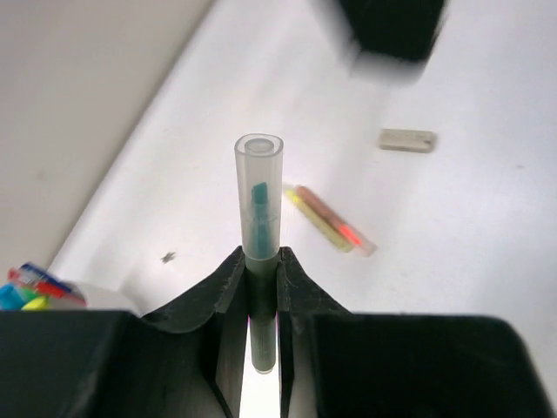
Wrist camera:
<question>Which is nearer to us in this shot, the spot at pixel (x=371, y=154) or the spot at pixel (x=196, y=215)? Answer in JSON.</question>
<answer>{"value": "spot at pixel (x=371, y=154)"}</answer>
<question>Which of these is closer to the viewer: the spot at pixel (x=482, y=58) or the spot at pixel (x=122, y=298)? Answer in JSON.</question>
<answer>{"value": "spot at pixel (x=482, y=58)"}</answer>
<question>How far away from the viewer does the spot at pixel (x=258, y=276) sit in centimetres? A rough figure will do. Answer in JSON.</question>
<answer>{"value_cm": 11}</answer>
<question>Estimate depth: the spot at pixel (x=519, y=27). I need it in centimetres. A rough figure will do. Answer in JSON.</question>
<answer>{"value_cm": 35}</answer>
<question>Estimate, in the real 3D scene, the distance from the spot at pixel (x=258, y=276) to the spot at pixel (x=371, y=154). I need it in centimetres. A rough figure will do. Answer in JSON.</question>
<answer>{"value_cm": 30}</answer>
